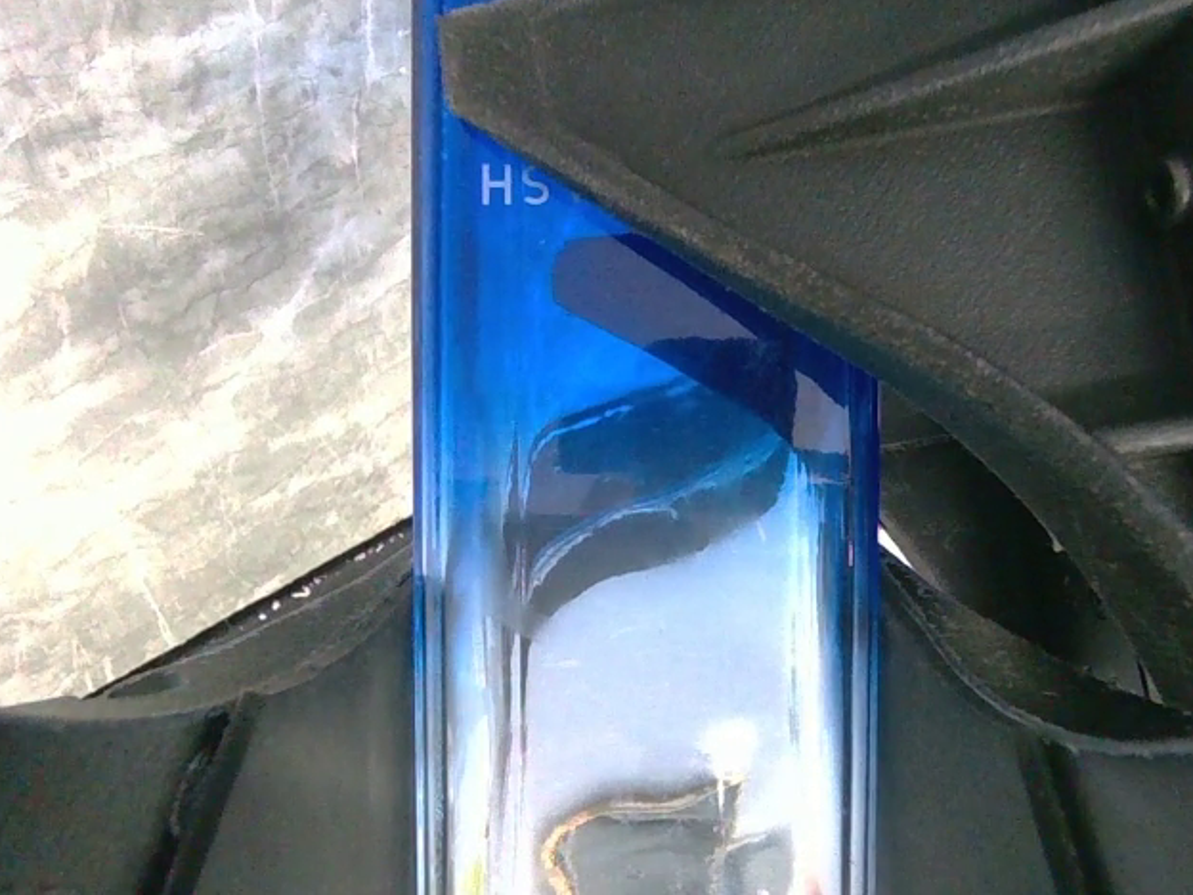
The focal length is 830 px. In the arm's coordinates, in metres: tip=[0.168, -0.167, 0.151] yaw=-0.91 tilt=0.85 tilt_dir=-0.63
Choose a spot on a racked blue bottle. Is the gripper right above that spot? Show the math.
Racked blue bottle: at (649, 431)
Going straight down, the gripper lands at: (289, 277)
Gap right in the image ≈ -0.018 m (as if seen from straight overhead; perspective puts the point's pixel right of the landing spot)
Gap up in the image ≈ 0.045 m (as if seen from straight overhead; perspective puts the point's pixel below the landing spot)
Image right, in the arm's axes = (cos(yaw), sin(yaw)) = (cos(-0.91), sin(-0.91)) = (0.614, -0.790)
Image up, in the arm's axes = (-sin(yaw), cos(yaw)) = (0.790, 0.614)
Move = gap right × image right + gap up × image up = -0.018 × (0.614, -0.790) + 0.045 × (0.790, 0.614) = (0.024, 0.042) m
Goal = tip + move = (0.168, -0.167) + (0.024, 0.042) = (0.192, -0.125) m
Length of the move = √(0.024² + 0.042²) = 0.048 m
Lined up (within 0.02 m)? 0.048 ≥ 0.02, so no
